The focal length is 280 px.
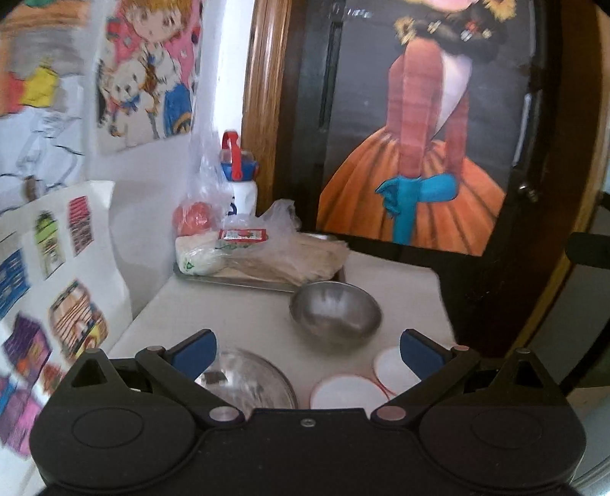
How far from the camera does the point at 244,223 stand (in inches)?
19.97

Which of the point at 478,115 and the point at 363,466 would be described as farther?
the point at 478,115

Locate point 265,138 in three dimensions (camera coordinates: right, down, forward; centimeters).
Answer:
(-9.0, -26.4, 56.0)

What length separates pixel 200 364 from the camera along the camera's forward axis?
0.376ft

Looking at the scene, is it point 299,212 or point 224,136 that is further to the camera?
point 299,212

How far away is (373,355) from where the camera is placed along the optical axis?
0.38m

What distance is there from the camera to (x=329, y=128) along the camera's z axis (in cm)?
74.5

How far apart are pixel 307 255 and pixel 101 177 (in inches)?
13.51

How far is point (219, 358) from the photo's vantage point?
12.36 inches

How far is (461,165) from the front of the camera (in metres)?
0.75

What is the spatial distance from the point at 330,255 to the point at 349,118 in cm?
45.5

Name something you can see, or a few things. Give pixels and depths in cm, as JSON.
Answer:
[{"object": "metal tray", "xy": [245, 282], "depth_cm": 47.8}, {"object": "poster", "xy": [419, 152], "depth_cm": 75.3}, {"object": "steel bowl", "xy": [335, 313], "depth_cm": 41.2}, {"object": "white table", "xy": [236, 316], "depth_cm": 41.9}]

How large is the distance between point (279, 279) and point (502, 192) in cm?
80.8

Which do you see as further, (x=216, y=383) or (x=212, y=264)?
(x=212, y=264)

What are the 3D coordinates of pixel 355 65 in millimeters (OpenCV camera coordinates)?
(133, -545, 641)

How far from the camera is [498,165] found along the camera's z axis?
733mm

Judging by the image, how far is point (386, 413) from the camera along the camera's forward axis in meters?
0.06

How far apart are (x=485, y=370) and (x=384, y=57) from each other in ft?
2.72
